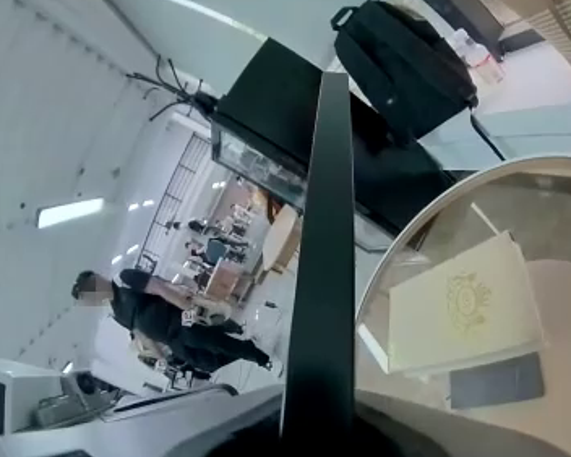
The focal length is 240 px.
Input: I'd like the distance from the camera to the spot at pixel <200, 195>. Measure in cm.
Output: 471.4 cm
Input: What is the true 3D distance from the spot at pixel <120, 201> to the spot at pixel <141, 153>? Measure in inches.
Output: 38.8 in
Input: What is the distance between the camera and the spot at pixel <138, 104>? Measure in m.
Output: 3.557 m
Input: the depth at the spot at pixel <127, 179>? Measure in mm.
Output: 4195 mm
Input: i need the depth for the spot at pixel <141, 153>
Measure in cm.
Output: 422.1 cm
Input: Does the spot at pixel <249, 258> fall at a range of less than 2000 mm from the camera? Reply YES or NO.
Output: NO
